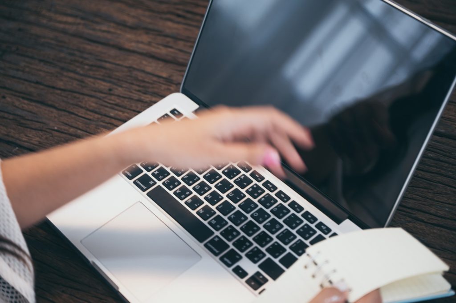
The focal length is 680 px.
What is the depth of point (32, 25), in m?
0.943
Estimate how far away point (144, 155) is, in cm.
68.4
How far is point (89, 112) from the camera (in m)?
0.847
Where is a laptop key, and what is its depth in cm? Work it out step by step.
Pixel: (180, 213)
Edges: (152, 189), (208, 238)
Span in the image = √((208 - 152)² + (238 - 189)²) = 74 px
Actual span ≈ 8.1 cm
Depth = focal length × actual span / span in the image = 680 × 8.1 / 74 = 74.4 cm
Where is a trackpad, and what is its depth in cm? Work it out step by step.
Pixel: (140, 251)
Edges: (95, 231), (185, 270)
Span in the image = √((185 - 95)² + (270 - 231)²) = 98 px
Actual span ≈ 10.2 cm
Depth = focal length × actual span / span in the image = 680 × 10.2 / 98 = 70.8 cm
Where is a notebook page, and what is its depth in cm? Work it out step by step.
Pixel: (376, 258)
Edges: (306, 251), (447, 265)
Span in the image = √((447 - 306)² + (265 - 251)²) = 142 px
Actual span ≈ 13.4 cm
Depth = focal length × actual span / span in the image = 680 × 13.4 / 142 = 64.2 cm
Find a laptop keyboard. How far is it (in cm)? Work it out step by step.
Pixel: (233, 214)
Edges: (132, 165), (302, 252)
Span in the image = √((302 - 132)² + (252 - 165)²) = 191 px
Actual span ≈ 20.6 cm
Depth = focal length × actual span / span in the image = 680 × 20.6 / 191 = 73.3 cm
